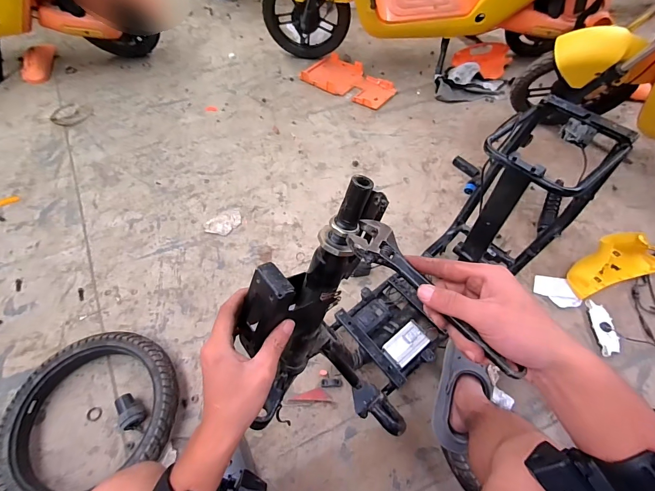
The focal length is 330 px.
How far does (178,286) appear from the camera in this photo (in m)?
0.961

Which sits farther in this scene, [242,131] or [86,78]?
[86,78]

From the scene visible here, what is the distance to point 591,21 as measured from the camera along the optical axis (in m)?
1.495

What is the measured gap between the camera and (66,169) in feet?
3.964

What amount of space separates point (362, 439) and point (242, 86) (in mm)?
1462

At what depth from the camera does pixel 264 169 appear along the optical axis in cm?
123.5

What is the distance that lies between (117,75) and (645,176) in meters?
2.244

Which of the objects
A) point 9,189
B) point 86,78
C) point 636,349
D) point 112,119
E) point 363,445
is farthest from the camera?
point 86,78

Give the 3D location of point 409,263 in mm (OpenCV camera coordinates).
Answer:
(82, 18, 332)

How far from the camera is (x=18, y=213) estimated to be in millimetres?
1070

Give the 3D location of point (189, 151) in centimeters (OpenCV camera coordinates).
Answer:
(-53.2, -36.1, 128.0)

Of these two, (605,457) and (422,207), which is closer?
(605,457)

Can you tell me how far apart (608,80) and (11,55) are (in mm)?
2393

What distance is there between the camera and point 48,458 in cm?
71.9

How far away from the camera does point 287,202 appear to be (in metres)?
1.151

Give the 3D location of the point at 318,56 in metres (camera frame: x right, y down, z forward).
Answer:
(-0.044, -0.937, 1.645)

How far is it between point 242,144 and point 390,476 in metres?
1.174

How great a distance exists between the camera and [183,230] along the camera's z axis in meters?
1.069

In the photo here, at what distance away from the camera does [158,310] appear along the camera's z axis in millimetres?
921

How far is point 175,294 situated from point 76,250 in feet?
1.176

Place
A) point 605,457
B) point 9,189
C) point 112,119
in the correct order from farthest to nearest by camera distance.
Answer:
point 112,119 → point 9,189 → point 605,457

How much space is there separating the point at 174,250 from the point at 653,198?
168.3 centimetres

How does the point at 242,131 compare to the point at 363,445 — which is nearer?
the point at 363,445
